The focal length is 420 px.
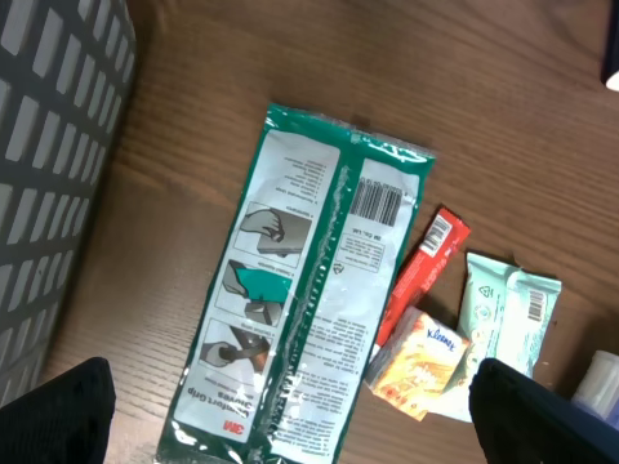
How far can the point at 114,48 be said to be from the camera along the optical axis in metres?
0.24

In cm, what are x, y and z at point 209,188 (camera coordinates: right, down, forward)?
(-8.0, -3.5, 33.3)

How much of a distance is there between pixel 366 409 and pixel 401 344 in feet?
0.24

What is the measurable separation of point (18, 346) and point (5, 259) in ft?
0.25

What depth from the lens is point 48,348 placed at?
316 millimetres

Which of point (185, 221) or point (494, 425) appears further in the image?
point (185, 221)

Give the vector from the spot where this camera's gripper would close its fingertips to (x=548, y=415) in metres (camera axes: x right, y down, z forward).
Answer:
(0.044, -0.004, -0.027)

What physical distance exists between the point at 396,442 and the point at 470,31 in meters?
0.35

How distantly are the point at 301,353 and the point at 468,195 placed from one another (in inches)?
7.58

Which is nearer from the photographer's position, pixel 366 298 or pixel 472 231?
pixel 366 298

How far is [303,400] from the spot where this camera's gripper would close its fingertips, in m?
0.24

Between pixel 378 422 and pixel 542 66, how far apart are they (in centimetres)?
33.6

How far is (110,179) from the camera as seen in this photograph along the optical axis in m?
0.32

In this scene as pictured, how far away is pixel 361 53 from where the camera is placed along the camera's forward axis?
35.1 cm

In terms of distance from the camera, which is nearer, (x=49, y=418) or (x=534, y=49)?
(x=49, y=418)

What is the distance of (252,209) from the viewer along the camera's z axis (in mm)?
321

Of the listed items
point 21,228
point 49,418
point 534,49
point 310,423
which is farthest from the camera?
point 534,49

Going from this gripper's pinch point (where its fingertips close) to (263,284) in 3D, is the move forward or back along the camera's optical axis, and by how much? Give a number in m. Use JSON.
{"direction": "forward", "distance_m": 0.223}

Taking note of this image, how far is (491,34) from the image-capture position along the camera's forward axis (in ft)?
1.20

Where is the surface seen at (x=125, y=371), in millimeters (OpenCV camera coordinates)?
(-146, 111, 324)

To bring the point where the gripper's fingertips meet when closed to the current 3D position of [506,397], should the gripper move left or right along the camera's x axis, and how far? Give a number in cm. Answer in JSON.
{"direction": "right", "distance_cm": 4.3}

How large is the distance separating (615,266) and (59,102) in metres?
0.44

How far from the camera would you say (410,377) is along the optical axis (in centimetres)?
31.8

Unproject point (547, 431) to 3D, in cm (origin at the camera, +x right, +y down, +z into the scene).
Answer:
(3.8, 3.2, 6.8)

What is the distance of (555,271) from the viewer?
1.215 feet

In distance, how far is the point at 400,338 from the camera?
1.052 feet

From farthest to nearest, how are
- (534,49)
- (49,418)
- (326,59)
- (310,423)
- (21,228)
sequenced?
1. (534,49)
2. (326,59)
3. (310,423)
4. (21,228)
5. (49,418)
